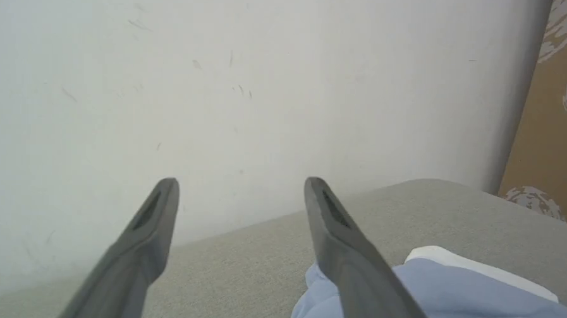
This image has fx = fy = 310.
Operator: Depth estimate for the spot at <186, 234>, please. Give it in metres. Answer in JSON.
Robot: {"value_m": 0.609}
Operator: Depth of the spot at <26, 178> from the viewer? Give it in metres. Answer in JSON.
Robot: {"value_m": 0.435}
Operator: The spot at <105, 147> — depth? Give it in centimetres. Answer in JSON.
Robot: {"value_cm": 47.9}
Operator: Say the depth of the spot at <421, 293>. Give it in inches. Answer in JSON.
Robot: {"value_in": 11.6}
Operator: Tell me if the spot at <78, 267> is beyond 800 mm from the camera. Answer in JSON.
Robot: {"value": false}
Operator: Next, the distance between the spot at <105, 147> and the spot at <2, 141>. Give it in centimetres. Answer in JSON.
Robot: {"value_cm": 14.0}
